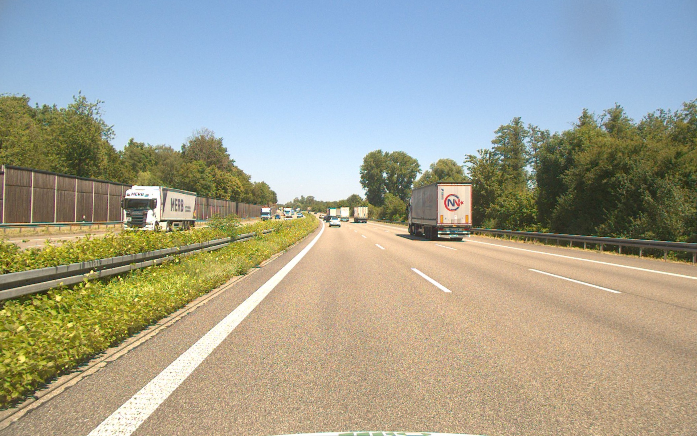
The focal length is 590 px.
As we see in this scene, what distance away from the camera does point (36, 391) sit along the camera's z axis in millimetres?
5166

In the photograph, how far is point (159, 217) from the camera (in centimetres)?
5192

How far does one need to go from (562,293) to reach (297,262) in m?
10.3

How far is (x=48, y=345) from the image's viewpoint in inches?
223

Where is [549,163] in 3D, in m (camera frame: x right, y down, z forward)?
(15.18, -3.74, 45.45)

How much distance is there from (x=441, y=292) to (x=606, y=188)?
2605 centimetres

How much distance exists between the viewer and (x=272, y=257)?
23.2m

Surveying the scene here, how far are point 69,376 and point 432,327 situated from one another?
4754 mm

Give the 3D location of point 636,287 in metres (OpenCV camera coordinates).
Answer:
(6.56, 1.62, 13.63)

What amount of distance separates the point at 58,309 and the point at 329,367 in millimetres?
3920

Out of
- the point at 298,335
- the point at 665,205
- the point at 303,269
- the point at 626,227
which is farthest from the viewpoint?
the point at 626,227

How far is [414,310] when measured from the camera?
32.9ft

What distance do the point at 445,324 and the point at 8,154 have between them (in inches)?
1880

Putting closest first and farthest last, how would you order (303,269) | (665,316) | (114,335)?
(114,335), (665,316), (303,269)

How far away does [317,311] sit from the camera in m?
9.87

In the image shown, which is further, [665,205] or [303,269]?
[665,205]

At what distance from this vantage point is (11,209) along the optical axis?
144 ft

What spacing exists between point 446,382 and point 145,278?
7.44 m

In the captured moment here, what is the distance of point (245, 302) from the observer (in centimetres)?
1072

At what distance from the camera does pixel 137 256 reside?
11.6 m

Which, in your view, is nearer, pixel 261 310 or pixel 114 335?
pixel 114 335

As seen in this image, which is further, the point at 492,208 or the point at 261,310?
the point at 492,208

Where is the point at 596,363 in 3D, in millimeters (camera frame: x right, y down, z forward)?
(2618, 1539, 6335)
